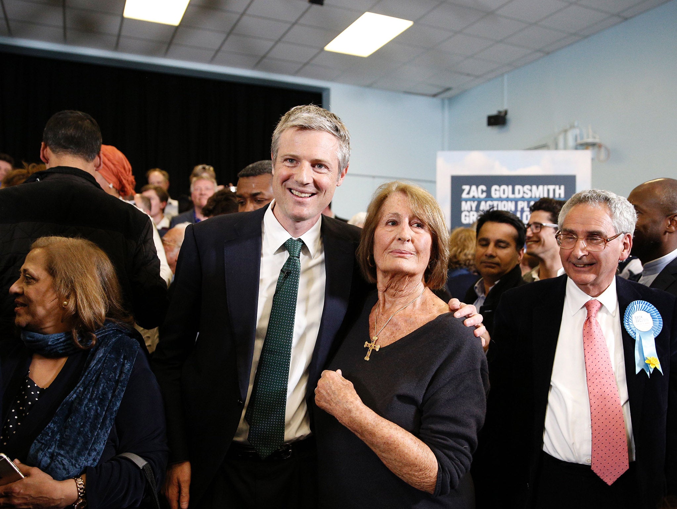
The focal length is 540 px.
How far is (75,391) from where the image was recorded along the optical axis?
1.56m

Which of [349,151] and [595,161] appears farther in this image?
[595,161]

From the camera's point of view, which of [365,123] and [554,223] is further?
[365,123]

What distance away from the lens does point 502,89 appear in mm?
7711

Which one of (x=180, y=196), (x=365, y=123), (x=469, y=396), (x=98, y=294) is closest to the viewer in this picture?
(x=469, y=396)

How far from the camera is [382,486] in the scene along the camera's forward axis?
4.75 feet

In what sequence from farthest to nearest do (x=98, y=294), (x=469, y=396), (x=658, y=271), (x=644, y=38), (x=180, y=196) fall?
(x=180, y=196)
(x=644, y=38)
(x=658, y=271)
(x=98, y=294)
(x=469, y=396)

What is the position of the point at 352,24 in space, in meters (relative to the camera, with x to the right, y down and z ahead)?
(0.16, -2.61, 6.11)

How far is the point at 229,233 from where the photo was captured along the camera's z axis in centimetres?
167

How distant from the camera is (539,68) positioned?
7.05 metres

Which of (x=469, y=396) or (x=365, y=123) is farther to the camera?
(x=365, y=123)

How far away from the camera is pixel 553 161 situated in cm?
509

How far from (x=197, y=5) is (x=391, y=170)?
397 cm

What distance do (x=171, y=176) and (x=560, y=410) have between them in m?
6.78

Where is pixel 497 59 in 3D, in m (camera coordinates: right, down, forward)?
(2.09, -2.56, 7.07)

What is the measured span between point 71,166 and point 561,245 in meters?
1.88

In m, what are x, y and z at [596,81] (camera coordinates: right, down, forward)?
(3.01, -2.03, 6.30)

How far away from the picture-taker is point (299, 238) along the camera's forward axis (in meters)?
1.68

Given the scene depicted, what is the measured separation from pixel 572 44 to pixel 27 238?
6592 mm

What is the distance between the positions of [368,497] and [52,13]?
20.6 ft

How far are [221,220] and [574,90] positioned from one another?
6167 millimetres

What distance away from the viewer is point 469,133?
8.44 m

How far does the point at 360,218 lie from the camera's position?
16.2 feet
